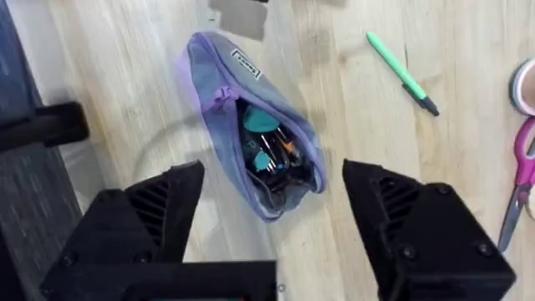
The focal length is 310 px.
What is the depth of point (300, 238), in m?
0.426
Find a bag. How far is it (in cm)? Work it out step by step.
Location: (252, 118)
Edge pixels: (197, 33), (300, 200)
Apparent size = √((300 − 197)² + (200 − 33)²) = 196 px
True size ≈ 21.2 cm
Depth = focal length × true size ÷ apparent size = 310 × 21.2 ÷ 196 = 33.5 cm
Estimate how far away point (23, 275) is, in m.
1.267
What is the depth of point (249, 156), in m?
0.361
